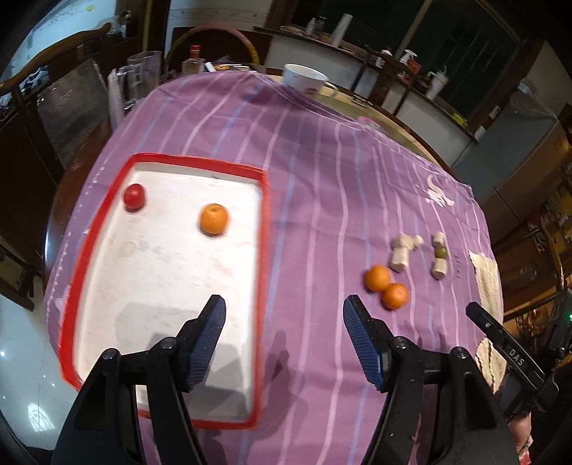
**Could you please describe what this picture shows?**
A two-fingered gripper hovers over a table with a purple striped cloth, where a white tray with a red rim holds two small round objects and several more small items lie to the right.

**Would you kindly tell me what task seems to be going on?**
The gripper seems to be sorting small items on the table, perhaps moving them into the container.

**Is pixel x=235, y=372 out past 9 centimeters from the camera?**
yep

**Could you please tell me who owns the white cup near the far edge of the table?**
I'm sorry, but I can't tell who owns the cup from this photo.

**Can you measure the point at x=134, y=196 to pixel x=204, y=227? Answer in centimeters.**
~10.0 centimeters

